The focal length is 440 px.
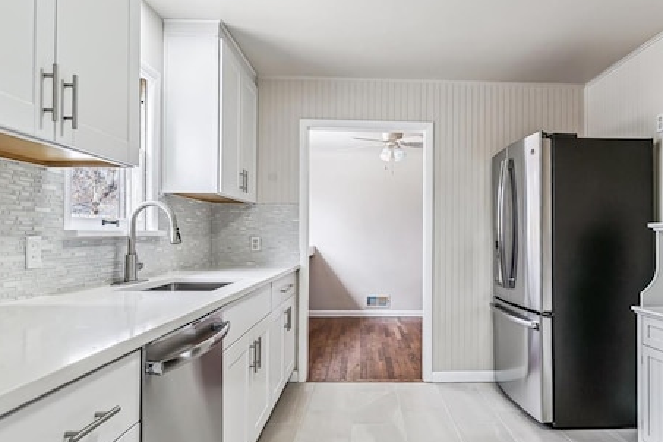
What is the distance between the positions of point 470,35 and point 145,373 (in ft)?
8.39

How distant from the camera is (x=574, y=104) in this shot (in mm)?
3458

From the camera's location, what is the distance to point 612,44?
8.83 ft

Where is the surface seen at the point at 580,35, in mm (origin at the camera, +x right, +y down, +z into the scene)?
(1563, -1160, 2601)

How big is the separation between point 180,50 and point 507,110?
2.44 metres

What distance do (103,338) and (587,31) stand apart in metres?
2.93

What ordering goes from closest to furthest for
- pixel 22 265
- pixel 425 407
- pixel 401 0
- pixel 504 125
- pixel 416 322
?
pixel 22 265
pixel 401 0
pixel 425 407
pixel 504 125
pixel 416 322

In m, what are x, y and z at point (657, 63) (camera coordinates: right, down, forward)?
(2.05, -0.99, 2.55)

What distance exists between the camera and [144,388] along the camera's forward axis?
1.16 m

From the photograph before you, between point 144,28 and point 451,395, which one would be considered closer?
point 144,28

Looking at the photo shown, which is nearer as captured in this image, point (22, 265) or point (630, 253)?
point (22, 265)

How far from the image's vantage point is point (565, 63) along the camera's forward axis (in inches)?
119

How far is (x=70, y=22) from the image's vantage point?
4.48 feet

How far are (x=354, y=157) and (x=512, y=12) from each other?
12.9ft

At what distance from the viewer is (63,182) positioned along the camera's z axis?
191 centimetres

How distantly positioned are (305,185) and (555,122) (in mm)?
2126

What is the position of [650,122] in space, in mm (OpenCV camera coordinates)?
(2056, -637, 2612)

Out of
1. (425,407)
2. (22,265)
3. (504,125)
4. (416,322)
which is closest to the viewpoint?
(22,265)

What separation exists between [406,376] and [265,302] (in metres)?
1.68

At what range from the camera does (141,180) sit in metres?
2.62

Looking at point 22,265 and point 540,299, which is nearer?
point 22,265

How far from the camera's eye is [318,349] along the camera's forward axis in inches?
179

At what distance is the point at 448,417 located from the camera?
2.73m
